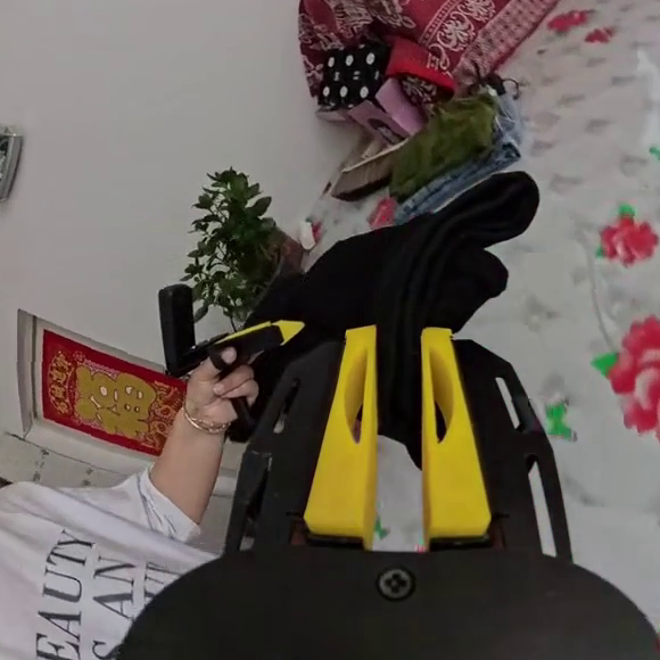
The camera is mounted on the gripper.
The camera is separated from point (184, 122) by one hundred seven centimetres.
Of point (134, 281) and point (371, 153), the lower depth value goes to point (371, 153).
The camera sees point (183, 161) at a depth of one hundred sixteen centimetres.
Measured from the camera, the closer of point (146, 390) and point (197, 186) is point (197, 186).
Seen from the camera, point (122, 337) lies at a depth of one hundred forty-nine centimetres.
The Euclidean distance from point (146, 390) to point (371, 153) measures one hundred eighty-two centimetres.
